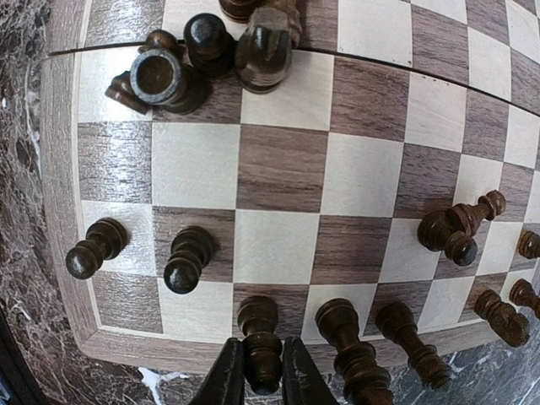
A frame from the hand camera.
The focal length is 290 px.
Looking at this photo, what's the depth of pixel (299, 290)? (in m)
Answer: 0.112
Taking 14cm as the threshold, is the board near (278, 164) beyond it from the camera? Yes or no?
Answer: no
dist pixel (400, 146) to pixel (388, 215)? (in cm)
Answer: 2.7
